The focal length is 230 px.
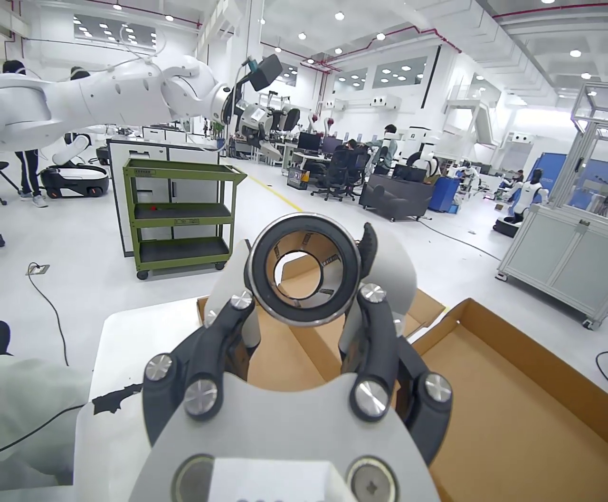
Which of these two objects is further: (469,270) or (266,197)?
(266,197)

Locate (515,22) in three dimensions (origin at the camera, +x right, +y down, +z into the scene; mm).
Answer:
(4036, -4031, 3504)

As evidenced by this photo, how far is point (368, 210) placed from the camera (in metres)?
3.529

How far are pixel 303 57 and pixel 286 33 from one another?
73.7 cm

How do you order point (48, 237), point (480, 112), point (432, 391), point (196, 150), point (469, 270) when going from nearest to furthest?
point (432, 391)
point (196, 150)
point (48, 237)
point (469, 270)
point (480, 112)

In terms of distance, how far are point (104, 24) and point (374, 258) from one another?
812.8 centimetres

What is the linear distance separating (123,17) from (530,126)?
9913 millimetres

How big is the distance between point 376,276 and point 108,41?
26.265 ft

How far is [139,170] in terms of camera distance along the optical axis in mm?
1196

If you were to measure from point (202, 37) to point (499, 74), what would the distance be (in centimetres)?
708.5

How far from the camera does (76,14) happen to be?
4.308 metres

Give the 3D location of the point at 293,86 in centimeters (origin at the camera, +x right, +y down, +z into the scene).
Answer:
(-8.0, -434.7, 625.6)

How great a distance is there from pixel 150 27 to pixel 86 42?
4.856ft

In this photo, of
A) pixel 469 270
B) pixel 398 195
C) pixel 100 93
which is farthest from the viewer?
pixel 398 195

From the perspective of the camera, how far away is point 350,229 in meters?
2.693

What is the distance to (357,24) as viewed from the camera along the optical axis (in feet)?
16.127

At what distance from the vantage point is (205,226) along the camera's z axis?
181.6 cm

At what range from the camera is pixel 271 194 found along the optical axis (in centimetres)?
352.8

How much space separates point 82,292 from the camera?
52.06 inches

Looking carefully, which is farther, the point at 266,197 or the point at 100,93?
the point at 266,197

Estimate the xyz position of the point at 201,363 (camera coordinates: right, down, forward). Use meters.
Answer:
(-0.028, 0.036, 0.067)

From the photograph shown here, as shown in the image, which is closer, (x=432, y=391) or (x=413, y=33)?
(x=432, y=391)

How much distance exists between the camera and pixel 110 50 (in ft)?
16.042
